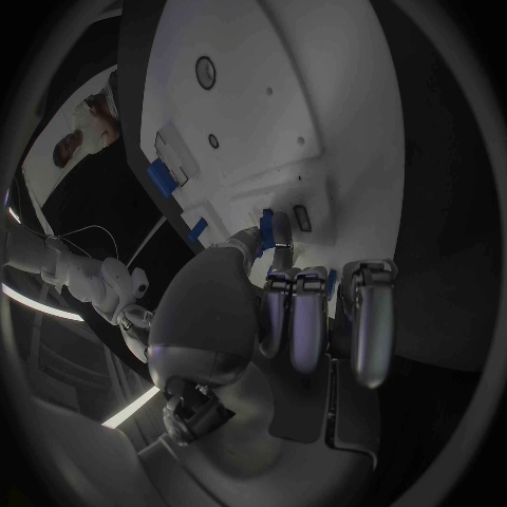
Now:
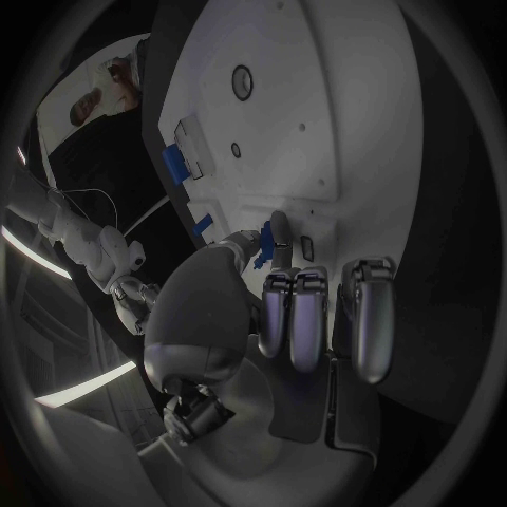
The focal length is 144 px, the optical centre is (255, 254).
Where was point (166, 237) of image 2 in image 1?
[169, 256]
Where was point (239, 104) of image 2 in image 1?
[207, 94]
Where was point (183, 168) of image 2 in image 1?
[169, 179]
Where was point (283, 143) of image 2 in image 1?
[255, 115]
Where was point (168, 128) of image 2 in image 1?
[149, 145]
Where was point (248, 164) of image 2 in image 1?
[228, 151]
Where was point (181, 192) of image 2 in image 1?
[173, 205]
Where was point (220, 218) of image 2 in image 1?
[213, 218]
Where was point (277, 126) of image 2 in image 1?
[246, 101]
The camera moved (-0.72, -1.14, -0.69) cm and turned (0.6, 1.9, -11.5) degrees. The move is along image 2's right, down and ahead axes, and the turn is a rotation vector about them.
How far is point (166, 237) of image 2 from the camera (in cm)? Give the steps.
Same point in image 1: (169, 256)
Lens distortion: too large to triangulate
Depth ≈ 123.2 cm
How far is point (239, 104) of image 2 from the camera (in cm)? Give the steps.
Same point in image 1: (207, 94)
Lens distortion: too large to triangulate
Depth ≈ 9.3 cm
